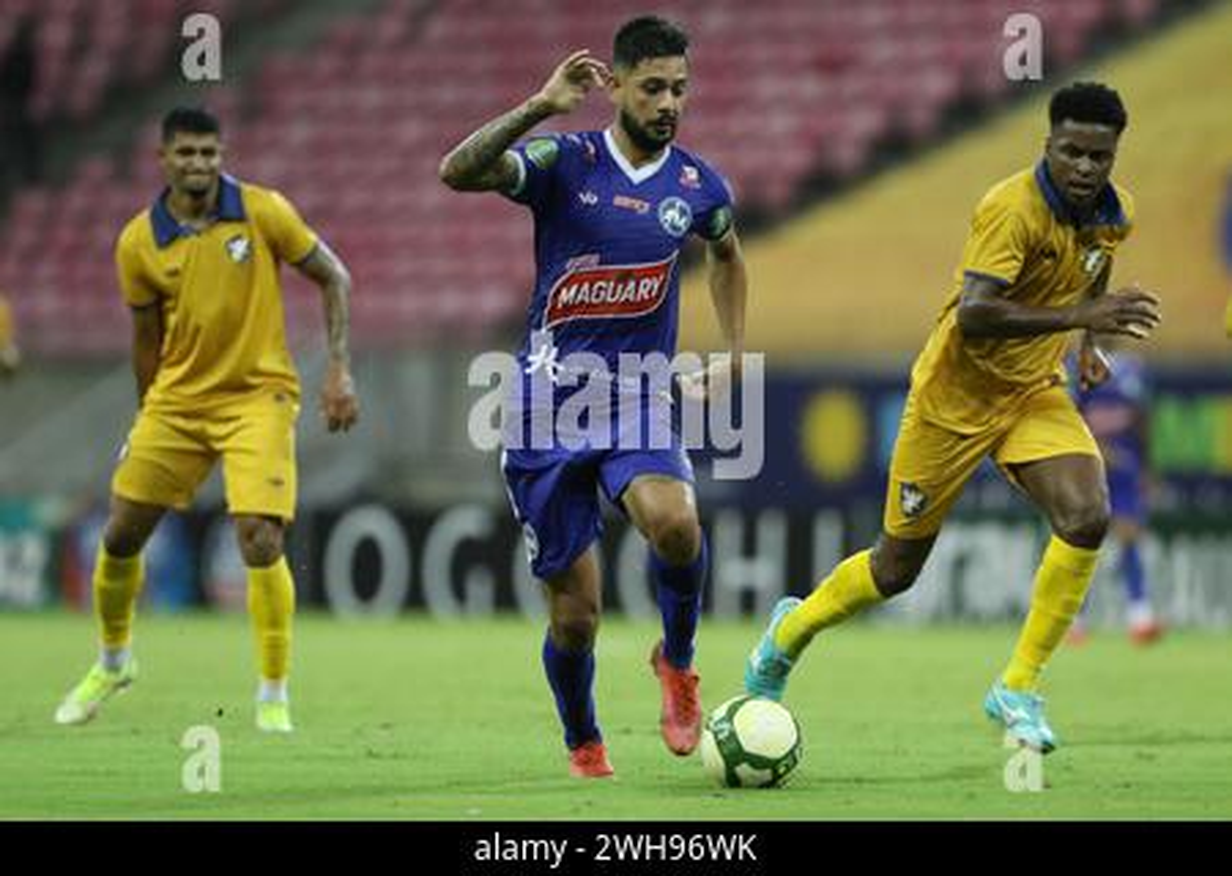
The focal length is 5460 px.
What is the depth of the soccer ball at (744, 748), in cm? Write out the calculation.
Opposite edges: (698, 748), (802, 748)
True size ≈ 32.0 cm
Size in the image = 802 - 698 = 104 px
Distance from the camera = focal length · true size / size in the image = 5460 · 32.0 / 104 = 1680.0 cm
